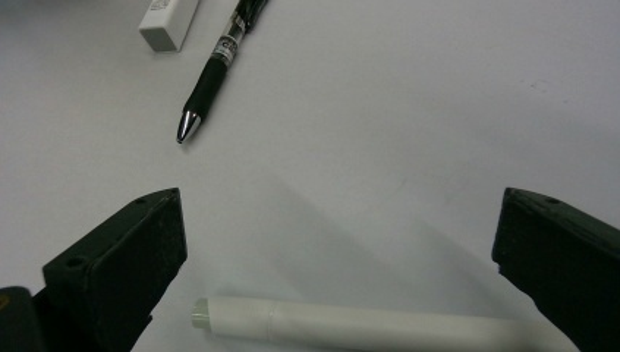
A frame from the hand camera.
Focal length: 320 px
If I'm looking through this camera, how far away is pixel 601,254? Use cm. 6.0
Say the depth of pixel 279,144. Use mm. 154
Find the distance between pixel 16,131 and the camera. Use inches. 7.4
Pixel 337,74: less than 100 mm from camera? no
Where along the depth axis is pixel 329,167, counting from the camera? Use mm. 144
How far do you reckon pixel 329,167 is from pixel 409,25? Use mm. 104
